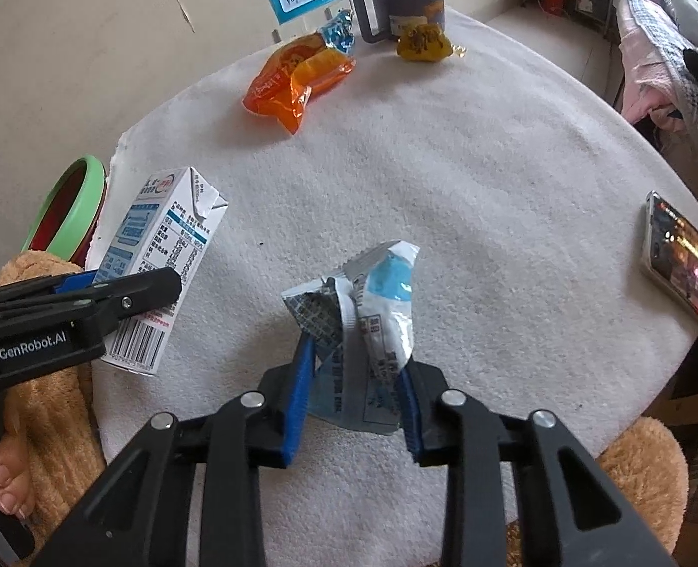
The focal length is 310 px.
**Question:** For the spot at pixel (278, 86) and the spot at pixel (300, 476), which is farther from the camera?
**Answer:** The spot at pixel (278, 86).

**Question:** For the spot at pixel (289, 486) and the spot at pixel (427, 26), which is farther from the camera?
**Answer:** The spot at pixel (427, 26).

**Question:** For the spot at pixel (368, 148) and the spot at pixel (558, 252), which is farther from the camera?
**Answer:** The spot at pixel (368, 148).

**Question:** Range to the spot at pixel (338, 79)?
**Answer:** 24.1 cm.

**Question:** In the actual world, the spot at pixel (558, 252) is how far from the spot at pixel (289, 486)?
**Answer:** 19.7 cm.

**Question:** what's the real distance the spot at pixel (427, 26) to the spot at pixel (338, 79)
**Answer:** 10.3 cm.

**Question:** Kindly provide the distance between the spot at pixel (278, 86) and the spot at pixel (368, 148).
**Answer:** 10.7 cm.

